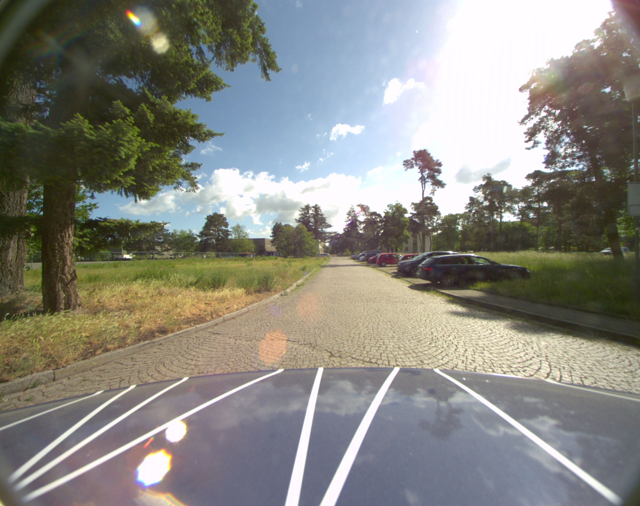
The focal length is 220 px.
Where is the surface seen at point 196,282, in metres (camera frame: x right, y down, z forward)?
(-5.38, 1.16, 9.66)

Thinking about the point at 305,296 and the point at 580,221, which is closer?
the point at 305,296

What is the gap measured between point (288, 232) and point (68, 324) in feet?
203

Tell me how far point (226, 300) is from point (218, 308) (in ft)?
3.72

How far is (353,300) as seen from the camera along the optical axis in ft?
26.1

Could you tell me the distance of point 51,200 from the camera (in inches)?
167

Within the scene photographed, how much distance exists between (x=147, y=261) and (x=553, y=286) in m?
39.4

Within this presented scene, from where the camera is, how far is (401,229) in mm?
74893

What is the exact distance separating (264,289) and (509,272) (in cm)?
1039

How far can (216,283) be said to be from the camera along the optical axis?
9442mm

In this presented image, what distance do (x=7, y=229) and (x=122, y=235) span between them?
5.62ft

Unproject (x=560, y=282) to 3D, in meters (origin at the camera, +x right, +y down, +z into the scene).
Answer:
(8.22, 0.93, 7.72)

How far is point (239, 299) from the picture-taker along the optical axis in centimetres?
733

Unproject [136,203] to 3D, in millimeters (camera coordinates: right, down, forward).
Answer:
(-4747, -1343, 5782)

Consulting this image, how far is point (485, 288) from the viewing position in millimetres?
8755

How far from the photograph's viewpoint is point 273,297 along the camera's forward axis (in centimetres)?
859

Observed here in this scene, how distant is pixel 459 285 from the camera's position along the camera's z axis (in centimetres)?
995

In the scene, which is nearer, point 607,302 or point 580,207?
point 607,302

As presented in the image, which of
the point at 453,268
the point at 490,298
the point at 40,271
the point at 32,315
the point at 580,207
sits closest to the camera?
the point at 40,271

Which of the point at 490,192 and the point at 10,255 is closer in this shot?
the point at 10,255

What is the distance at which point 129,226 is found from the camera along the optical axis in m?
5.58

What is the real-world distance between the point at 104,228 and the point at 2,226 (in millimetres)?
1434

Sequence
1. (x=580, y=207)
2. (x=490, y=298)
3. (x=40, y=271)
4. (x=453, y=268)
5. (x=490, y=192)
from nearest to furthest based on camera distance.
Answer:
(x=40, y=271)
(x=490, y=298)
(x=453, y=268)
(x=580, y=207)
(x=490, y=192)
